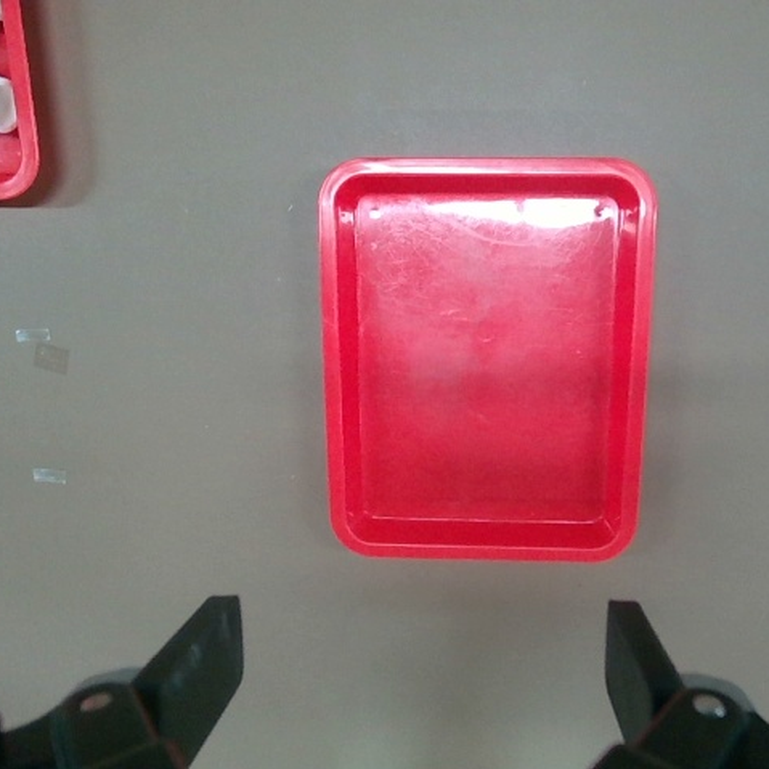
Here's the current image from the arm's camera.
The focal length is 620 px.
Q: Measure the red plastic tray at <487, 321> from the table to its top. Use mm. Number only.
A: 31
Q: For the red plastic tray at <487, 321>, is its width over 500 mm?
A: No
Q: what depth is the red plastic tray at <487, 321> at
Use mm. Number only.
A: 530
